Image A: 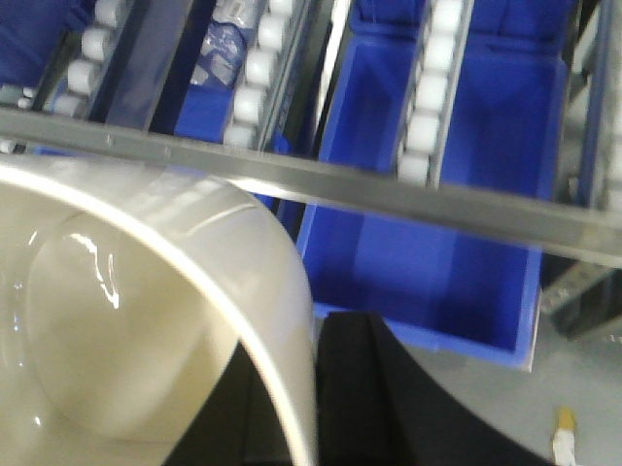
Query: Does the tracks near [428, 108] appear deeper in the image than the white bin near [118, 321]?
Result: Yes
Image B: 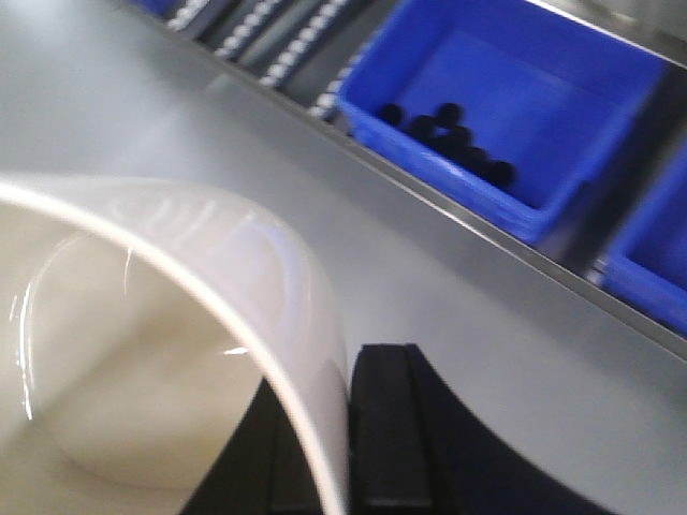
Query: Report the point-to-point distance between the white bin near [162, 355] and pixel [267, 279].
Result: 7.0 centimetres
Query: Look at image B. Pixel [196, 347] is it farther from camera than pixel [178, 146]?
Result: No
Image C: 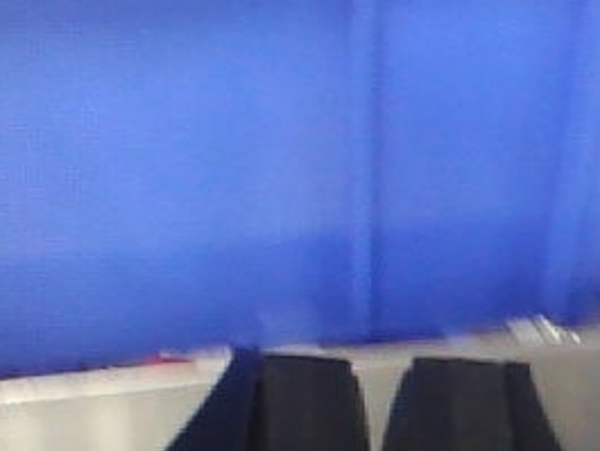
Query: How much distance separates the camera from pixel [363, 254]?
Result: 37.1 centimetres
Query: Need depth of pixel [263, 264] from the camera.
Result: 37.0 centimetres
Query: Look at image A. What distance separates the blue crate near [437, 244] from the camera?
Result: 89.6 centimetres
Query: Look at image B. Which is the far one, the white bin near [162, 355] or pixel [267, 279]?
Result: The white bin near [162, 355]
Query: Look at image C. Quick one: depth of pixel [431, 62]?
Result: 32.5 centimetres
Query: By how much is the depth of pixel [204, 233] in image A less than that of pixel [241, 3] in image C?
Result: 21.3 centimetres
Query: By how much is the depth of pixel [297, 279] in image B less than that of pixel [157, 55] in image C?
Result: 20.6 centimetres
